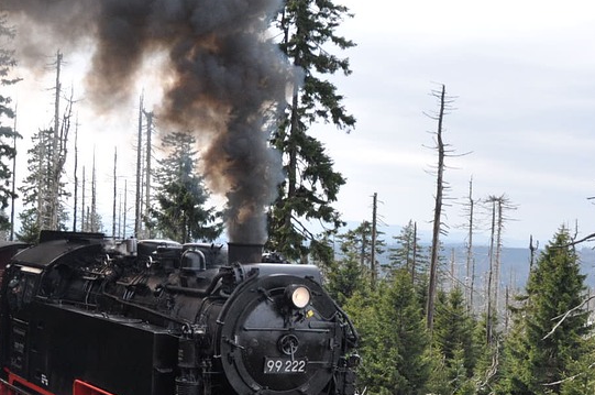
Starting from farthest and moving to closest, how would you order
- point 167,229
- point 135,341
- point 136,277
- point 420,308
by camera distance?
point 167,229, point 420,308, point 136,277, point 135,341

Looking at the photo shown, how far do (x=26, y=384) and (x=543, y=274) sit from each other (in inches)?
585

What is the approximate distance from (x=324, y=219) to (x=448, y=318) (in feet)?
39.8

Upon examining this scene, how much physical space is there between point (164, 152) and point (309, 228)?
34.2 m

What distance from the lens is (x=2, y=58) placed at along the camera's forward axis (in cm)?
4733

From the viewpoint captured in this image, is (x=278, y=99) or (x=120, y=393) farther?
(x=278, y=99)

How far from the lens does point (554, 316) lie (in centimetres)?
2147

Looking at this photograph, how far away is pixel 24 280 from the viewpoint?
15.2m

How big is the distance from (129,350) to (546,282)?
1477cm

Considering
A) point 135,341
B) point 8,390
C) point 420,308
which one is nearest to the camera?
point 135,341

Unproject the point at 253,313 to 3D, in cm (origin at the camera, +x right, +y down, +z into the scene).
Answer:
(-50, 137, 995)

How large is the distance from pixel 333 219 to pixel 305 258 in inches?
56.2

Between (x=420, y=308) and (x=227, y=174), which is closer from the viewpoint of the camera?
(x=227, y=174)

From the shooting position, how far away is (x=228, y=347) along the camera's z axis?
9619 mm

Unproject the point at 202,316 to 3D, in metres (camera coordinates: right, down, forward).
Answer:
(-1.09, 1.42, 10.09)

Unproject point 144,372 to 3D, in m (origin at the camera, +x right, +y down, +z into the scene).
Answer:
(-1.76, 2.07, 10.05)

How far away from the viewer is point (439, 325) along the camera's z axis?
33.4 meters

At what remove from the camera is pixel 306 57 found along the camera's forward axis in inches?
916

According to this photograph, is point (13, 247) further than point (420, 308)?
No

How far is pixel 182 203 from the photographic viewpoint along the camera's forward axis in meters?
28.6

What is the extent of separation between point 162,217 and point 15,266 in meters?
16.6

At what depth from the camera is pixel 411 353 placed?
82.6 feet

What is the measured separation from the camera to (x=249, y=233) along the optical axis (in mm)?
13011
